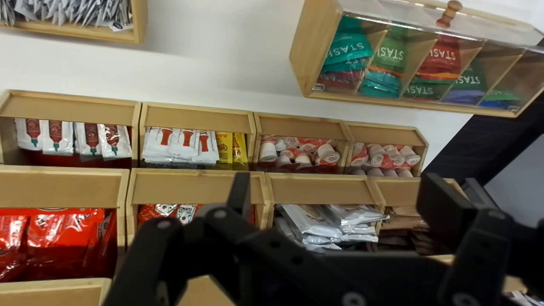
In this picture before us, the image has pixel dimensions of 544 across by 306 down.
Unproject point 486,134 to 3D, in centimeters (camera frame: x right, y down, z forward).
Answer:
(129.5, -12.1, 190.6)

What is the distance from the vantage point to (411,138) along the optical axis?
1.872 feet

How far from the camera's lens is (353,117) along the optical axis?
0.549 metres

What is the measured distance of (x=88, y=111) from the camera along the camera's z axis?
42.3 centimetres

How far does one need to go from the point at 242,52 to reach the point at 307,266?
38.4cm

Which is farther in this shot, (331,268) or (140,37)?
(140,37)

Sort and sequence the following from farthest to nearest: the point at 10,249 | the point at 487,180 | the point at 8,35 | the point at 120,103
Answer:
1. the point at 487,180
2. the point at 120,103
3. the point at 8,35
4. the point at 10,249

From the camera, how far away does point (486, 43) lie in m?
0.386

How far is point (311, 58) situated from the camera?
0.363 metres

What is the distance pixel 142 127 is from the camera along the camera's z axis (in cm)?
42.3

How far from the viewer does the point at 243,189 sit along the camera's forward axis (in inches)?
5.40

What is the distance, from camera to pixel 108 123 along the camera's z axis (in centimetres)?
41.7

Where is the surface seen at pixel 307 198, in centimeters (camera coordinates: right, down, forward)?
(4.4, 5.8, 41.4)

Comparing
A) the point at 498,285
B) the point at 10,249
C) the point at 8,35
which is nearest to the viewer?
the point at 498,285

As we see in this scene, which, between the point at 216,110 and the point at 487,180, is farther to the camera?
the point at 487,180

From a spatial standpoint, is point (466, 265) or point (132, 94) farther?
point (132, 94)

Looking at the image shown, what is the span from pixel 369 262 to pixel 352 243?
370 millimetres

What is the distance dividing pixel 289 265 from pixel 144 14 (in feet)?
1.119

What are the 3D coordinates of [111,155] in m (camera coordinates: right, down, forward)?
(-0.229, 0.001, 0.439)

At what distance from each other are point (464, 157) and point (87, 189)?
222.5cm

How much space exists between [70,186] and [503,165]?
2.425 meters

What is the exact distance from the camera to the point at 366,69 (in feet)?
1.231

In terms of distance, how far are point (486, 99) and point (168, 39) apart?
0.454 meters
